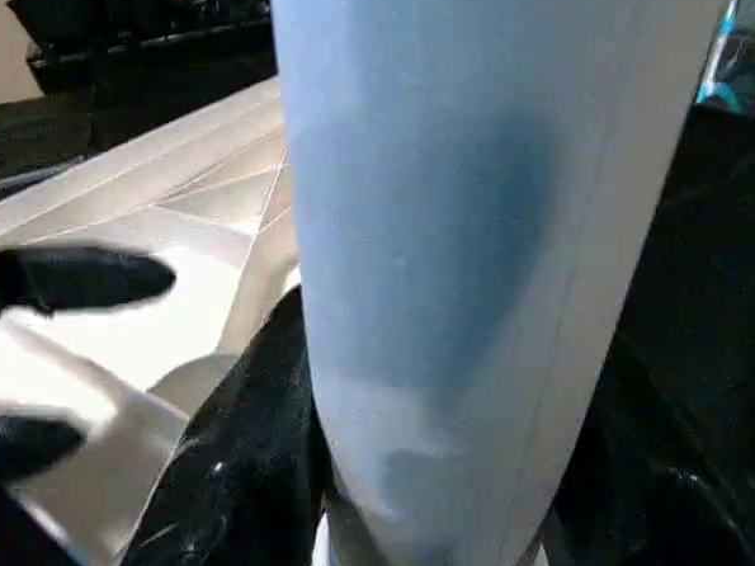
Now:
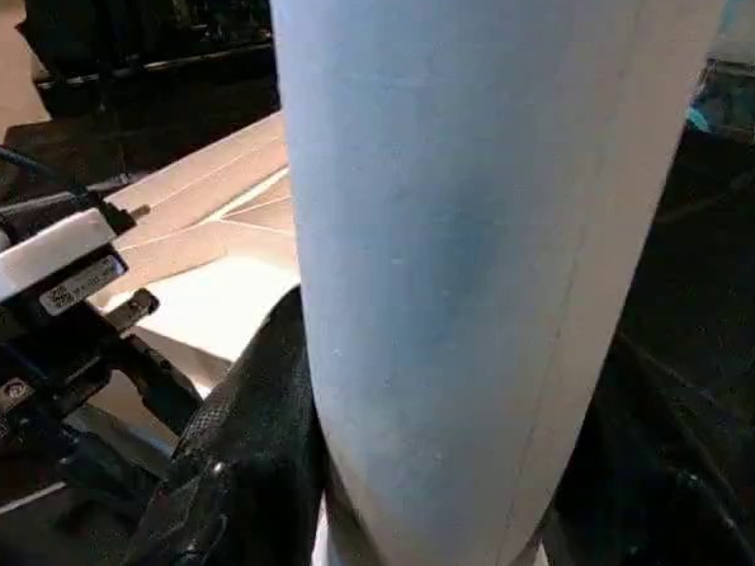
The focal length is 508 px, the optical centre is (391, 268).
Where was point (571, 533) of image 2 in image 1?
on the gripper
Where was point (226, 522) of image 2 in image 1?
on the gripper
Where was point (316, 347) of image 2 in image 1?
on the gripper
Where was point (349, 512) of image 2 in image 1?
on the gripper
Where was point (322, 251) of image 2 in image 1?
moved
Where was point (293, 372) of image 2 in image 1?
on the gripper
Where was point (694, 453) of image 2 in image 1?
on the gripper
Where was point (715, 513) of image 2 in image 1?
on the gripper
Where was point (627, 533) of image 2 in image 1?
on the gripper
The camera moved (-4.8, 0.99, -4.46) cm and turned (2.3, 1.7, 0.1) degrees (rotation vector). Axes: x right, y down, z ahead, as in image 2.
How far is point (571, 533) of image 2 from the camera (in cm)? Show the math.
In image 1: it moves with the camera, so can't triangulate
Estimated depth ≈ 7.2 cm
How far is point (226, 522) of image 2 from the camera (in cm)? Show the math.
In image 1: it moves with the camera, so can't triangulate
Estimated depth ≈ 5.1 cm
